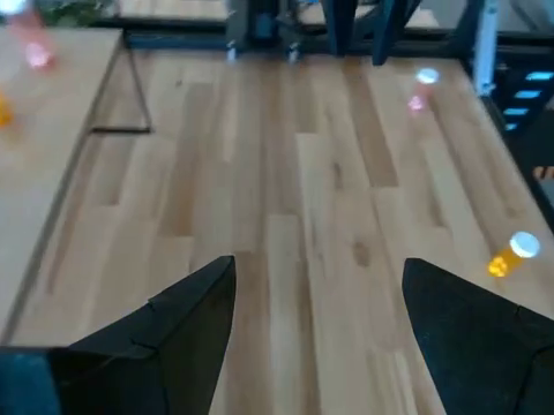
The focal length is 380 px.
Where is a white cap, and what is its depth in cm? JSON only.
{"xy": [525, 243], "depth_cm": 39.2}
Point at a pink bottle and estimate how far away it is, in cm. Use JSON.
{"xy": [35, 53], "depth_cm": 35.3}
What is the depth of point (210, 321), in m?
0.08
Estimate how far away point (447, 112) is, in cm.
60.9
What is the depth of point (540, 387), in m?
0.06
